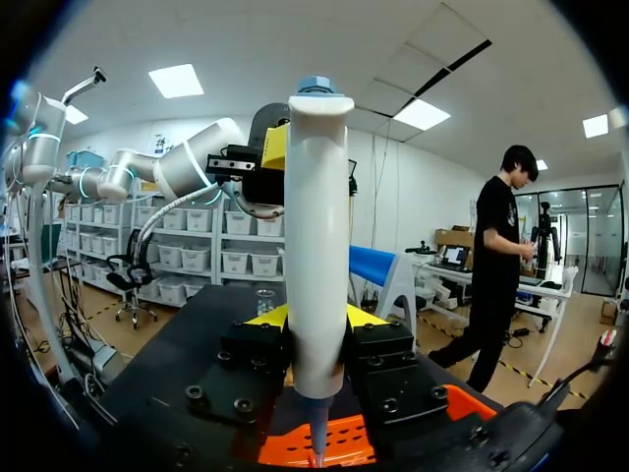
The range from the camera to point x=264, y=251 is 7.9 feet.
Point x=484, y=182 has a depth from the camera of 12.2 feet.
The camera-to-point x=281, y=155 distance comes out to 0.4 feet.
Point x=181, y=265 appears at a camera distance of 6.2 feet.
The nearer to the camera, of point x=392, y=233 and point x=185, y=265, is point x=185, y=265.
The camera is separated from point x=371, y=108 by 7.4 feet.
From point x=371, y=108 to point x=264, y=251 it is 7.3 feet.
